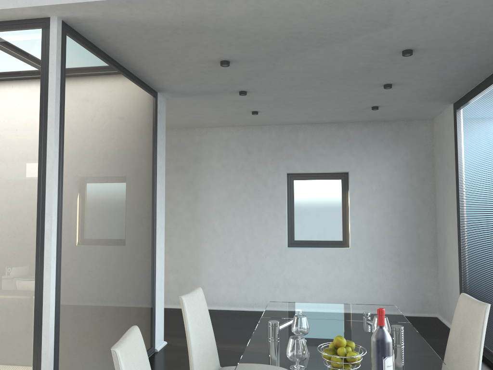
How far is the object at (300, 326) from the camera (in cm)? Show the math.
Opposite edges: (300, 314), (300, 336)
Physical size ≈ 11.7 cm
Apparent size = 336 - 314 = 22 px
Focal length ≈ 430 px
Distance = focal length · physical size / apparent size = 430 · 11.7 / 22 = 228.7 cm
